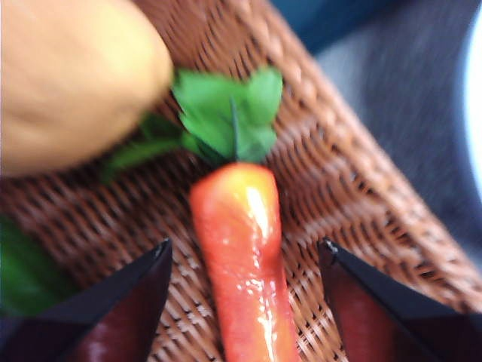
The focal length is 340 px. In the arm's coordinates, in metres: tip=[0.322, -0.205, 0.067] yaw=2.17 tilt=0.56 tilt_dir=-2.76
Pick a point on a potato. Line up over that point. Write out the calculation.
Potato: pixel (76, 76)
Spot straight below the gripper: (235, 259)
Offset right in the image ~ -0.060 m
Offset up in the image ~ 0.063 m
Image right, in the arm's axes = (cos(yaw), sin(yaw)) = (cos(2.17), sin(2.17)) = (-0.564, 0.826)
Image up, in the arm's axes = (-sin(yaw), cos(yaw)) = (-0.826, -0.564)
Move = offset right * image right + offset up * image up = -0.060 * (-0.564, 0.826) + 0.063 * (-0.826, -0.564) = (-0.018, -0.085) m
Target = tip + move = (0.322, -0.205) + (-0.018, -0.085) = (0.304, -0.290) m
Length of the move = sqrt((-0.018)**2 + (-0.085)**2) = 0.087 m
Lined up to begin with (within 0.02 m)? 0.087 >= 0.02, so no
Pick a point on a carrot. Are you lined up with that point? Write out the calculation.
Carrot: pixel (241, 257)
Spot straight below the gripper: (235, 259)
Offset right in the image ~ -0.005 m
Offset up in the image ~ 0.002 m
Image right, in the arm's axes = (cos(yaw), sin(yaw)) = (cos(2.17), sin(2.17)) = (-0.564, 0.826)
Image up, in the arm's axes = (-sin(yaw), cos(yaw)) = (-0.826, -0.564)
Move = offset right * image right + offset up * image up = -0.005 * (-0.564, 0.826) + 0.002 * (-0.826, -0.564) = (0.001, -0.005) m
Target = tip + move = (0.322, -0.205) + (0.001, -0.005) = (0.323, -0.210) m
Length of the move = sqrt(0.001**2 + (-0.005)**2) = 0.005 m
Lined up (within 0.02 m)? 0.005 < 0.02, so yes
